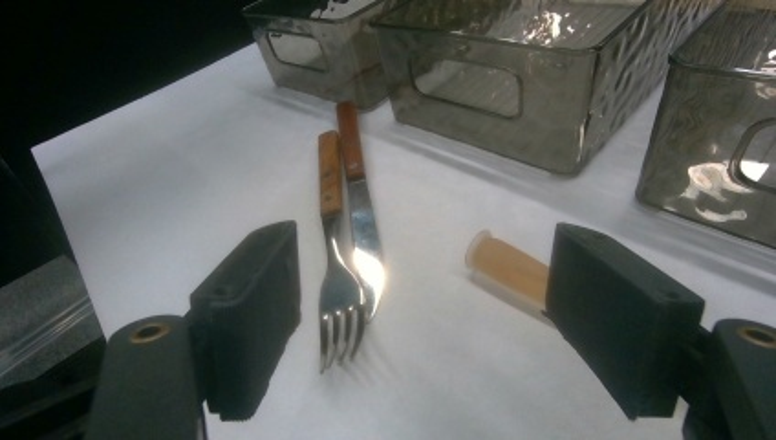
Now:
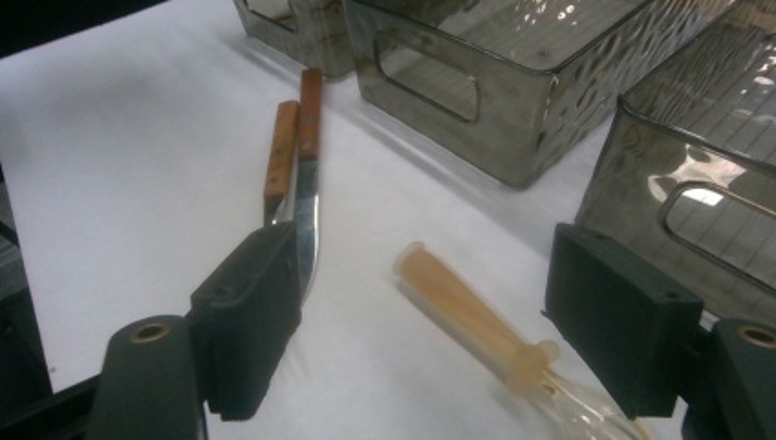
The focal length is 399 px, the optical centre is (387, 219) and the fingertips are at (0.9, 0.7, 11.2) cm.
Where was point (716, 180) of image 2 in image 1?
out of view
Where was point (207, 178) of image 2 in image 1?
[259, 209]
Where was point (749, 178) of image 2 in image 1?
out of view
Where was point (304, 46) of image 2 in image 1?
[335, 86]
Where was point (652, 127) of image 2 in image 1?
[711, 74]
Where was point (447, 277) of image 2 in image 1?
[523, 259]
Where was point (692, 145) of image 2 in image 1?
[761, 82]
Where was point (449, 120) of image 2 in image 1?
[491, 121]
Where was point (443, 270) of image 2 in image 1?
[517, 253]
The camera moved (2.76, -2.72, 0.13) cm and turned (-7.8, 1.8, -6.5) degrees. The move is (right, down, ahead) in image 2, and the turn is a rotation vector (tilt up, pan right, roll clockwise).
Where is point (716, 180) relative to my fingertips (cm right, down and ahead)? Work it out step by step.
Match in image 1: out of view, so can't triangulate
Estimated depth ≈ 13.8 cm
Right of the camera = (x - centre x) * depth / focal length = (716 - 387) * 13.8 / 399 = 11.4 cm
Down from the camera = (y - centre y) * depth / focal length = (180 - 219) * 13.8 / 399 = -1.3 cm
From the fingertips = (right, down, depth) - fingertips = (11.4, -1.3, 13.8) - (0.9, 0.7, 11.2) = (10.5, -2.0, 2.6) cm
Is that point where the fingertips would close? no
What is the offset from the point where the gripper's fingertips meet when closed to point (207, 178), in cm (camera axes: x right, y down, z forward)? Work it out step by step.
Match in image 1: (259, 209)
Lens distortion: small
Corrected for the turn = (259, 209) rotated by (7.8, -1.8, 6.5) degrees = (248, 138)
Shift in x = 248 - 207 = 41 px
Pixels from centre = 248 - 387 = -139 px
Depth = (focal length * move right - pixels from centre * move ahead) / shift = (399 * 2.76 - (-139) * 0.13) / 41 = (1101.24 - (-18.07)) / 41 = 1119.31 / 41 = 27.3 cm
Right of the camera = (x - centre x) * depth / focal length = (207 - 387) * 27.3 / 399 = -12.3 cm
Down from the camera = (y - centre y) * depth / focal length = (178 - 219) * 27.3 / 399 = -2.8 cm
From the fingertips = (right, down, depth) - fingertips = (-12.3, -2.8, 27.3) - (0.9, 0.7, 11.2) = (-13.2, -3.5, 16.1) cm
Is that point where the fingertips would close? no
